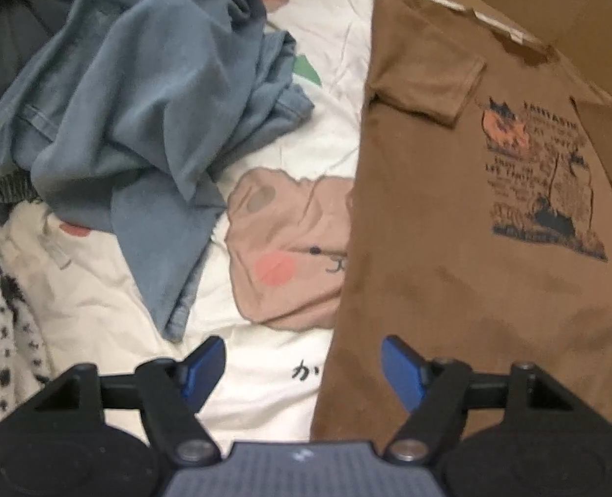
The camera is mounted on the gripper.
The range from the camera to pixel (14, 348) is 0.199 m.
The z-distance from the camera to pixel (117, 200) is 0.315 m.
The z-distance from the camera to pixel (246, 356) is 0.303 m.
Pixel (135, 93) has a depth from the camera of 0.275 m.
